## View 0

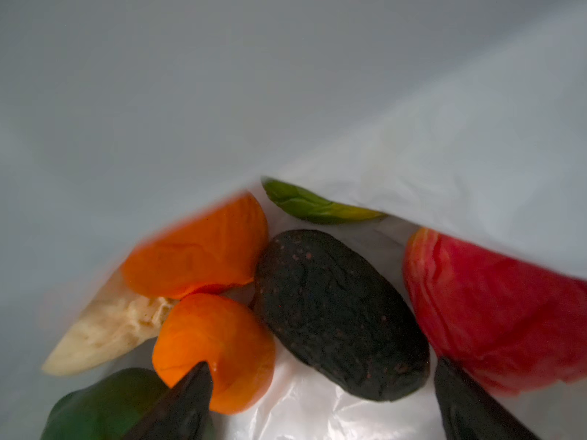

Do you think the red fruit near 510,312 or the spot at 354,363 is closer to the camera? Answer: red fruit near 510,312
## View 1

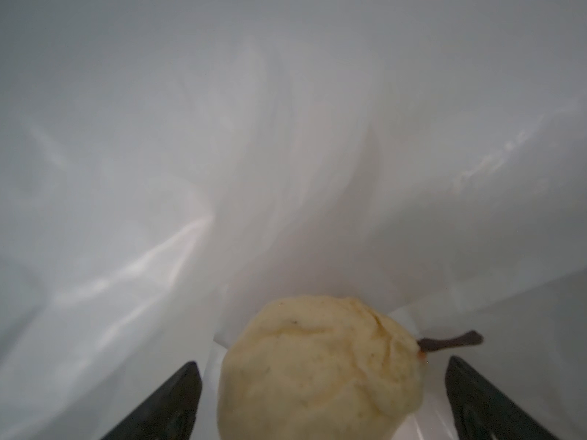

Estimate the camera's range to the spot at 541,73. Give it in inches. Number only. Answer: 4.0
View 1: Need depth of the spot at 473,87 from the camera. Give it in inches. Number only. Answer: 4.6
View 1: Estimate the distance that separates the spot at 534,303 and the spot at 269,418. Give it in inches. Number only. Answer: 4.4
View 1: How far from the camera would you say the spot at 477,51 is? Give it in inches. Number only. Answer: 4.7
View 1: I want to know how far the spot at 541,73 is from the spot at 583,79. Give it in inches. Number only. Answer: 0.6
